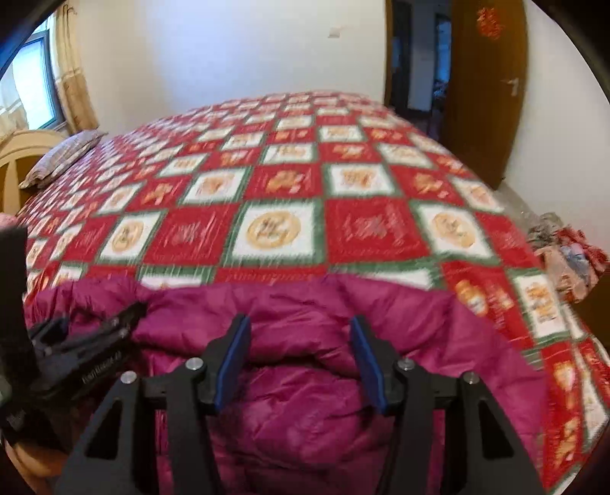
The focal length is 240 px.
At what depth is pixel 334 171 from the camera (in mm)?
298

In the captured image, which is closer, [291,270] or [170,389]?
[170,389]

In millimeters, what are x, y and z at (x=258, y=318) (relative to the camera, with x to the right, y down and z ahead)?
(-26, 37, 141)

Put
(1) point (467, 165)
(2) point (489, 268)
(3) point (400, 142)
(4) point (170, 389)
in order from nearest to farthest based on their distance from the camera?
(4) point (170, 389) → (2) point (489, 268) → (3) point (400, 142) → (1) point (467, 165)

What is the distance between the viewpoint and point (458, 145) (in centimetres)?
167.1

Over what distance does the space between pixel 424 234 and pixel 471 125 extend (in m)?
2.174

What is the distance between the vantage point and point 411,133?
0.428 meters

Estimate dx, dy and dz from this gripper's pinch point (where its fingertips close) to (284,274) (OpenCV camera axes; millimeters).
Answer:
(-14, -24, 60)

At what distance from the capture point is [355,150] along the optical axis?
34.7cm

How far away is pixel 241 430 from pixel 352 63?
2.116m

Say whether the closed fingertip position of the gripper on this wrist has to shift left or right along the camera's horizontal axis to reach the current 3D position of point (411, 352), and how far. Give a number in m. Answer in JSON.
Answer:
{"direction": "right", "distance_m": 0.064}

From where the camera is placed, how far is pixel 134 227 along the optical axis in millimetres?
249

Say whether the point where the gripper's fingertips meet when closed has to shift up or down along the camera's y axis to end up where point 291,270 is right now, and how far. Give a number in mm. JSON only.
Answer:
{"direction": "up", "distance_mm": 28}

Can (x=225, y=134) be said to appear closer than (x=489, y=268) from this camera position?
No

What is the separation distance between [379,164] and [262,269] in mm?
240

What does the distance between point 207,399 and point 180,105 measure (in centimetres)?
212.9

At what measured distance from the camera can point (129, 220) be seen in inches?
10.26

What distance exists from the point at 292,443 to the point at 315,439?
11 mm

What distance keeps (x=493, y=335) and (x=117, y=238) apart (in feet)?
1.296

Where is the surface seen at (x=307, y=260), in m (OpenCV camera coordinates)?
(0.006, 0.001, 0.198)

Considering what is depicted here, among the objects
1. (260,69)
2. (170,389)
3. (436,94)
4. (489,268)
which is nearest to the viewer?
(170,389)

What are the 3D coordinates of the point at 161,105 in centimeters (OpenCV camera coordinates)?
(-115.2, -128.8, 138.8)

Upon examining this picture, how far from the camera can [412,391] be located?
6.2 cm

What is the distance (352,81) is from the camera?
4.785ft

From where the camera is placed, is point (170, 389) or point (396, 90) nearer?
point (170, 389)

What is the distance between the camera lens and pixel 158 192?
302 mm

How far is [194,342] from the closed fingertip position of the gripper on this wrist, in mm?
69
